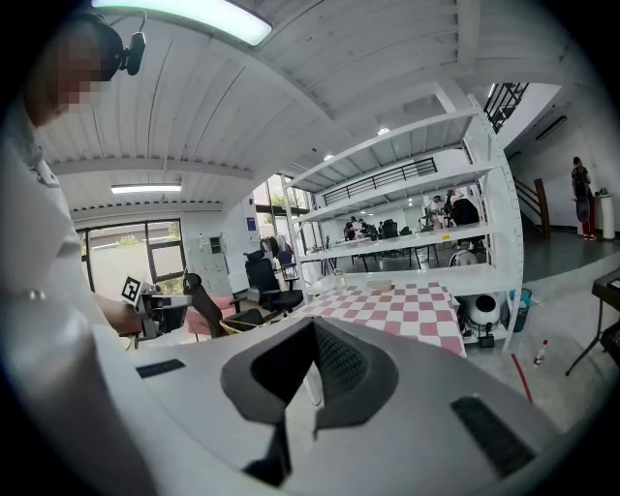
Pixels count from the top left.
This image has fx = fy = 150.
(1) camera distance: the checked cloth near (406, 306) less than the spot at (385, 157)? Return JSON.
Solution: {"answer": true}
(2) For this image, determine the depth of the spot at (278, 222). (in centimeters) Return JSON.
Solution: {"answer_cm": 580.9}
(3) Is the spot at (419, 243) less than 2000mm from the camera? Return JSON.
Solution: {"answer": true}
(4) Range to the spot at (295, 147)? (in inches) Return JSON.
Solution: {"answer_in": 87.2}
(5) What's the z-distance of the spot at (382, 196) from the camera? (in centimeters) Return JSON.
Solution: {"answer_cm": 104.5}
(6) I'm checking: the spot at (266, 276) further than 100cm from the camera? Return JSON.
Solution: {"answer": true}
